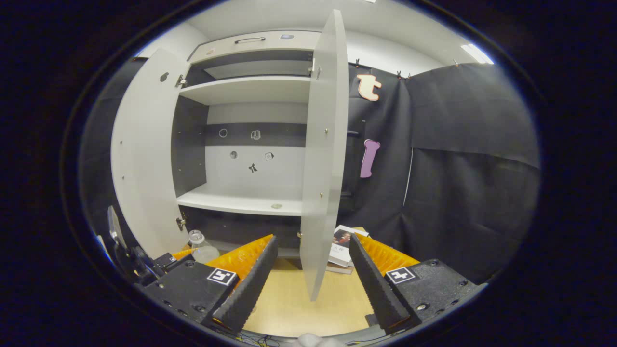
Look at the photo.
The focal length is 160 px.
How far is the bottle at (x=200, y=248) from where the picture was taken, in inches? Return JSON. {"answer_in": 11.7}
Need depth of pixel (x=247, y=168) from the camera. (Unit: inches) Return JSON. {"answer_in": 25.2}
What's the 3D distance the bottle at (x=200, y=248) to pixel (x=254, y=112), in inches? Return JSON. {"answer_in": 24.1}
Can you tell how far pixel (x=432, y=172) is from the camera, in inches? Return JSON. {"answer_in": 31.0}
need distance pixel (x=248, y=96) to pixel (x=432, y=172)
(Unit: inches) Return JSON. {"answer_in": 45.5}
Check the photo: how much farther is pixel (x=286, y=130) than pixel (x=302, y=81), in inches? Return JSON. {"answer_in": 9.3}
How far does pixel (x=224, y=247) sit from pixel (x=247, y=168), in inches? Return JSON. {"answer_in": 15.8}
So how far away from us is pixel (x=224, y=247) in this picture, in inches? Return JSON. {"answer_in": 19.8}
